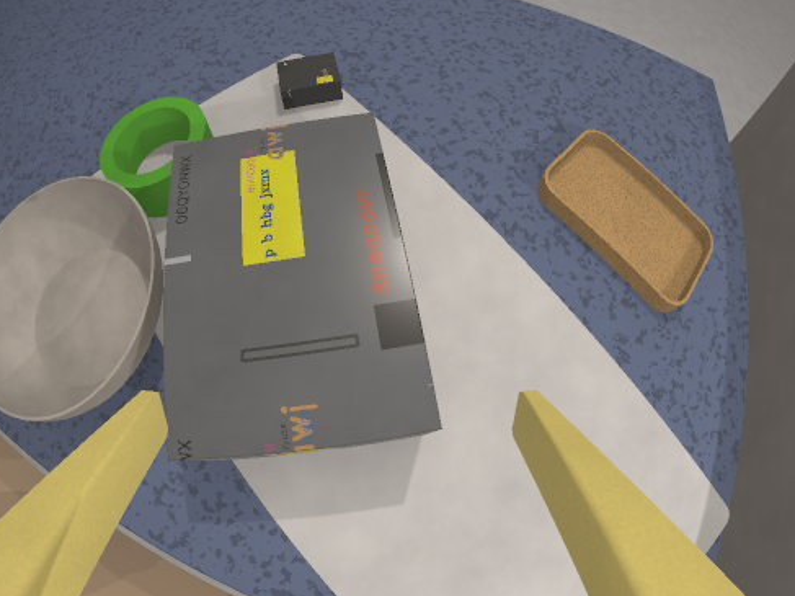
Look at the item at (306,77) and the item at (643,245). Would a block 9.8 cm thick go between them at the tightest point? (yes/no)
Yes.
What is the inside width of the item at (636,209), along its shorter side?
10.2 cm.
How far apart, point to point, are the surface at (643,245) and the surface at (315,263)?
29.5 cm.
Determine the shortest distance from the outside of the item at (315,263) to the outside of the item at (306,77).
10.1 cm.
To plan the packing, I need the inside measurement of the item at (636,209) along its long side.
16.4 cm.
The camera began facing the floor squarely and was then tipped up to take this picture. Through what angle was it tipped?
20 deg.
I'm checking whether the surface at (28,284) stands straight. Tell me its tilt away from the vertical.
44 deg.
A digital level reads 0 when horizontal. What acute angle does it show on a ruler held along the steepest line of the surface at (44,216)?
69 deg.
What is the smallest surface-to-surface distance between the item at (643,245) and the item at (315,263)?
14.4 cm.
